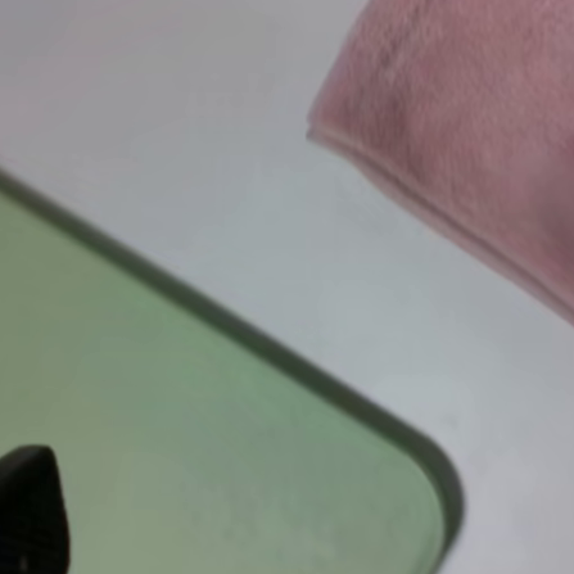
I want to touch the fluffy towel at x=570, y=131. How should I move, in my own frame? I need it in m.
0.074m to the right, 0.024m up, 0.174m forward
